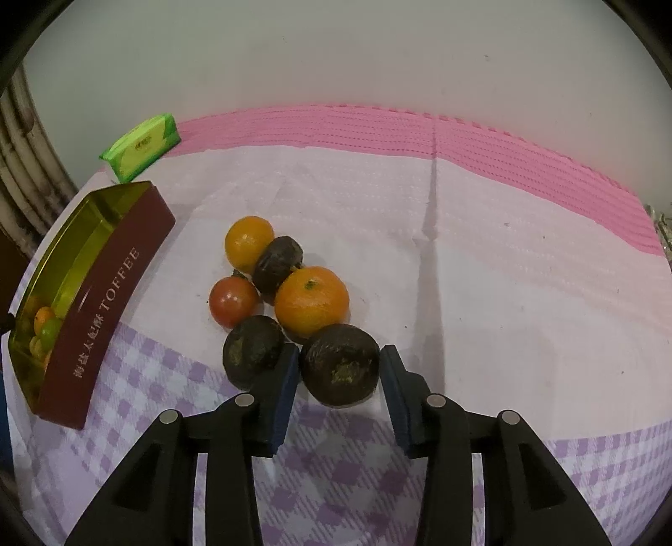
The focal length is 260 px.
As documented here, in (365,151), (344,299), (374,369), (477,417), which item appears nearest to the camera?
(477,417)

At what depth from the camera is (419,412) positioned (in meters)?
0.07

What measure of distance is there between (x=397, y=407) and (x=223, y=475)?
0.06m

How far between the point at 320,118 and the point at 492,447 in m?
0.39

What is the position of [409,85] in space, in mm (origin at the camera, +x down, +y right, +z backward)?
(-291, 104, -284)

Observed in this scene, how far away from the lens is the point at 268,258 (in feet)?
0.47

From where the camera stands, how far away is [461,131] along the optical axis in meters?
0.28

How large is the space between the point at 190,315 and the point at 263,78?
1.300 ft

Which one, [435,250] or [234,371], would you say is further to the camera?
[435,250]

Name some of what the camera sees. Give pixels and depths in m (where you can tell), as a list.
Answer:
- gold toffee tin [103,289]
- dark round fruit [341,363]: 0.109 m
- tomato [233,302]: 0.137 m
- small dark fruit [276,264]: 0.144 m
- yellow-orange fruit [248,242]: 0.156 m

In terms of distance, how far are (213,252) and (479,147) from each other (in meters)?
0.33

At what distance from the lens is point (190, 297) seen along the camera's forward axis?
168mm

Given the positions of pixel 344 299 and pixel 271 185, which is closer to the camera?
pixel 344 299

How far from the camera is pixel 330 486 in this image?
0.10 metres

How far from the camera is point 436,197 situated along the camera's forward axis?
0.20 m

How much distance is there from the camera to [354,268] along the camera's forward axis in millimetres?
173

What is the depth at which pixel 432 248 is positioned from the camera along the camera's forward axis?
0.17 metres

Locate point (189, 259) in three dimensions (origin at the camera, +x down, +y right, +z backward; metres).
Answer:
(-0.021, -0.123, -0.189)
